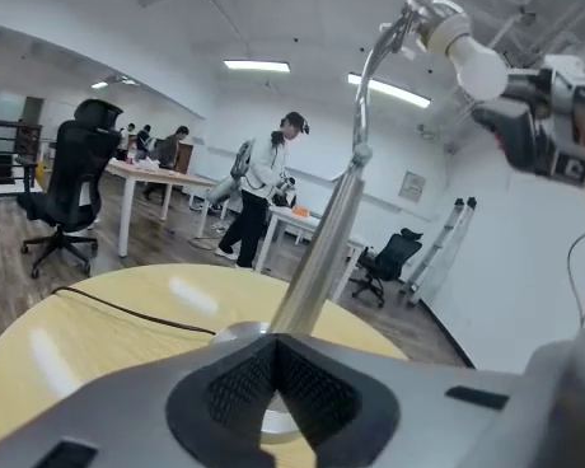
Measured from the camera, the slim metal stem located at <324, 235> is 0.15 m away.
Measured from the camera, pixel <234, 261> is 2.14 m away.
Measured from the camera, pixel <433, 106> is 2.62 m away.
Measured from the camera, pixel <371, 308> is 2.24 m away.
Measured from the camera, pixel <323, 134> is 3.88 m away.
